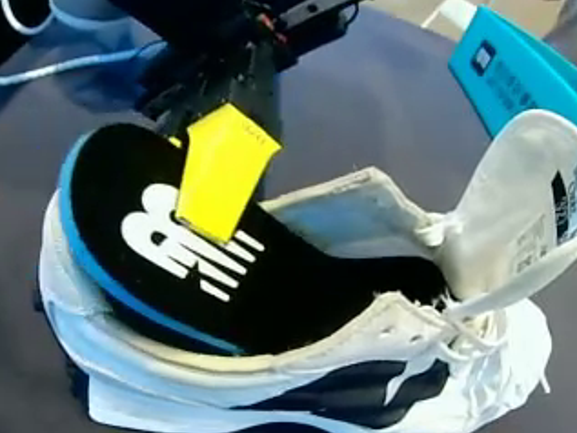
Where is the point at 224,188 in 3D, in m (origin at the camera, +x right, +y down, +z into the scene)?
(-0.019, -0.009, 0.117)

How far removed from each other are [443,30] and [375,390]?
197.2cm

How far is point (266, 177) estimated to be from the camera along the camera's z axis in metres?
0.300

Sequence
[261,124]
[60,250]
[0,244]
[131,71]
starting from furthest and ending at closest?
[131,71]
[0,244]
[261,124]
[60,250]

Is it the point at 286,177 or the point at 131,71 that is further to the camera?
the point at 131,71

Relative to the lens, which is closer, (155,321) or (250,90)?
(155,321)

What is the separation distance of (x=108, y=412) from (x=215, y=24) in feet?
0.617

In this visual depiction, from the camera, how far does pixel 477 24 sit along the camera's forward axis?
1.767 feet

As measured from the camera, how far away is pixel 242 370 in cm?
11.6

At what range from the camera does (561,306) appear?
0.995 feet

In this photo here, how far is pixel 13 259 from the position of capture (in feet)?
0.667

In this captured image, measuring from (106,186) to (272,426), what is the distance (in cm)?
15.0

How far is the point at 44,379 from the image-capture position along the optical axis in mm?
162

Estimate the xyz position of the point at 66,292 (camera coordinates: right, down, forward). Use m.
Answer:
(-0.068, 0.020, 0.102)

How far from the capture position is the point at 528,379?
0.605 ft

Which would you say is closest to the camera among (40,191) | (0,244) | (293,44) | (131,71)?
(293,44)

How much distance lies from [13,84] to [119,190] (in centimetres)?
37.3

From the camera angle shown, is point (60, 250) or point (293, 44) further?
point (293, 44)

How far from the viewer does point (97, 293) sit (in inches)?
4.14

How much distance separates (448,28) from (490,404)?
6.293 feet

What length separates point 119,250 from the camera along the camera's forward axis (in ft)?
0.314

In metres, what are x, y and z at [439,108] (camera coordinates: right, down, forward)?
(0.202, -0.155, 0.481)

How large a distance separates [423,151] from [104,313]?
0.361m
